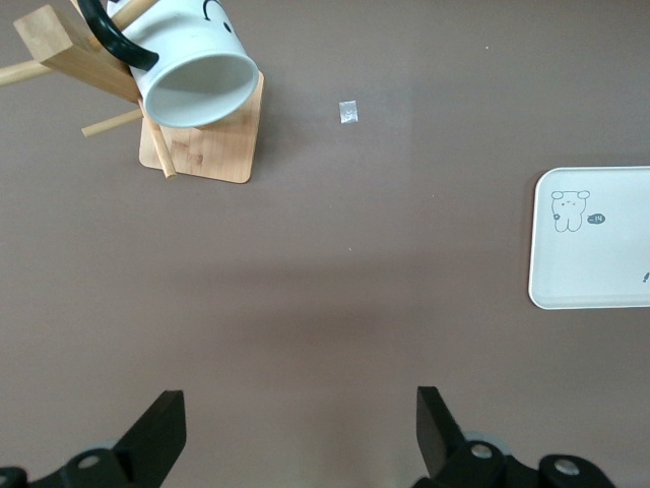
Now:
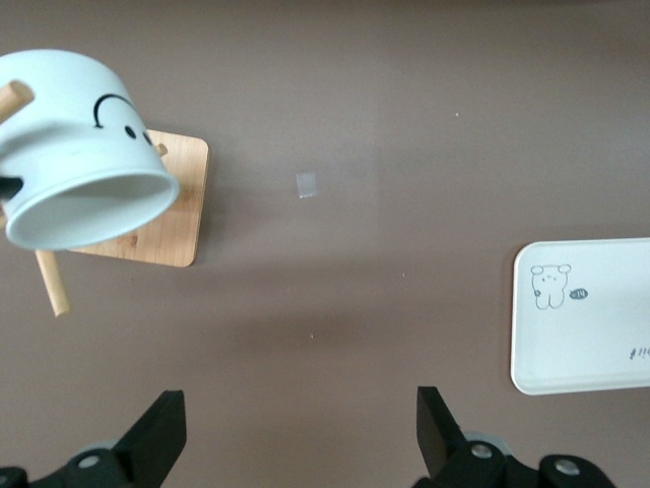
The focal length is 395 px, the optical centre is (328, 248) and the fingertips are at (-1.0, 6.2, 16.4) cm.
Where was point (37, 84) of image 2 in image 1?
out of view
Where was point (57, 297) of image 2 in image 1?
[166, 163]
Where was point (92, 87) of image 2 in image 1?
out of view
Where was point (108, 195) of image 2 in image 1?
[201, 91]
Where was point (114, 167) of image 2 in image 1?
[218, 48]
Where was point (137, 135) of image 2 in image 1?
[231, 30]
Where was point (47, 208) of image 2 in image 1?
[163, 92]
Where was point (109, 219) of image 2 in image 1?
[199, 110]
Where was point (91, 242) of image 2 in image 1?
[188, 126]
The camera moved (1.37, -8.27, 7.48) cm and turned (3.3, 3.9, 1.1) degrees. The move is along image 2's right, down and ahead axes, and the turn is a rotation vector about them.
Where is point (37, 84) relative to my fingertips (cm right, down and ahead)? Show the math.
Same point in image 1: out of view, so can't triangulate
Estimated depth ≈ 20.5 cm
Right of the camera ≈ -15.3 cm
Down from the camera ≈ -8.6 cm
From the fingertips = (right, down, depth) − fingertips = (-15.3, -8.6, 20.5) − (-1.0, 6.2, 16.4) = (-14.3, -14.8, 4.1) cm
Would closing now pinch that exact spot? no
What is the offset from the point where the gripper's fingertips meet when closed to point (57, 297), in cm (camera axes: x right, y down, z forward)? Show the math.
Same point in image 1: (166, 163)
Lens distortion: small
Corrected for the turn = (166, 163) rotated by (-3.3, -3.9, -1.1) degrees = (134, 188)
Disparity in y = 188 − 297 = -109 px
Pixels from centre = 188 − 248 = -60 px
Depth = (focal length × move down − pixels from centre × move ahead) ÷ disparity = (395 × (-8.27) − (-60) × 7.48) ÷ (-109) = (-3266.65 − (-448.8)) ÷ (-109) = -2817.85 ÷ (-109) = 25.9 cm
Right of the camera ≈ -18.0 cm
Down from the camera ≈ 3.3 cm
From the fingertips = (right, down, depth) − fingertips = (-18.0, 3.3, 25.9) − (-1.0, 6.2, 16.4) = (-17.0, -2.9, 9.5) cm
Would closing now pinch that exact spot? no
